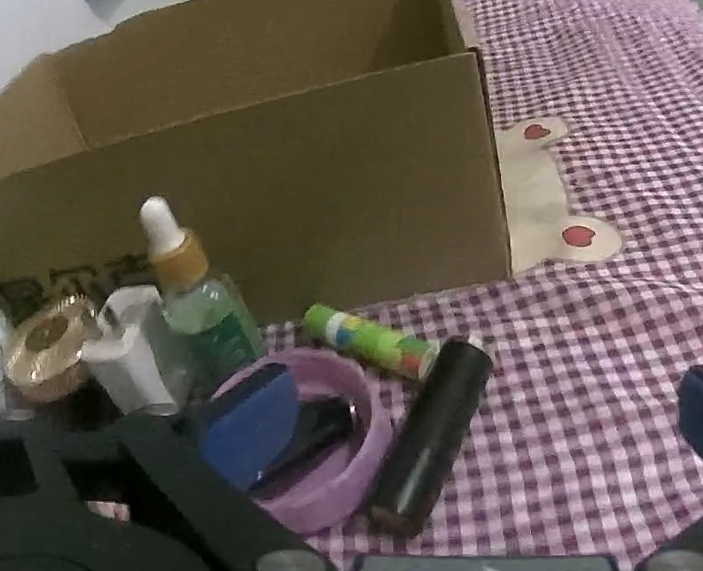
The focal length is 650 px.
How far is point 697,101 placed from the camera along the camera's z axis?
397 millimetres

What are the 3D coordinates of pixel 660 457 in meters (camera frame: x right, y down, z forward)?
(0.118, 0.070, 0.230)

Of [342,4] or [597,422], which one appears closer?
[597,422]

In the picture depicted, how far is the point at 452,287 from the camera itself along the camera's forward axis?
0.331 m

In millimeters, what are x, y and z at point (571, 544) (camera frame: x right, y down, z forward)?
(76, 97, 218)

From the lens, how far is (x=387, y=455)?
25.0cm

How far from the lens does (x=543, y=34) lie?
53.0 cm

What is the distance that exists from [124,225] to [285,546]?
0.891 feet

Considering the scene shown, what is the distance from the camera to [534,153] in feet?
1.327

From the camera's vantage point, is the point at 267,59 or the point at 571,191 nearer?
the point at 571,191

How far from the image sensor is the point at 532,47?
1.699 feet

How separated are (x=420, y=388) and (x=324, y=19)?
0.997ft

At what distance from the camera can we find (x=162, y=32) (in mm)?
465

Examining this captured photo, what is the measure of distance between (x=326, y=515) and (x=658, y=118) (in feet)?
1.088

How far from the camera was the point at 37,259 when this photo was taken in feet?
1.073

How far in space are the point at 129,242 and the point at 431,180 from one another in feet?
0.502
